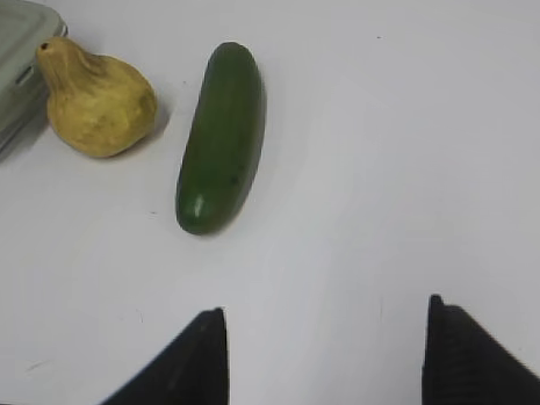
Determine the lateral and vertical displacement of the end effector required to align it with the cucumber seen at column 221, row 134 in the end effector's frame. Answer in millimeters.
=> left 70 mm; down 33 mm
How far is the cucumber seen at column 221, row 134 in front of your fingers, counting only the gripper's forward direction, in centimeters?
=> 29.5 cm
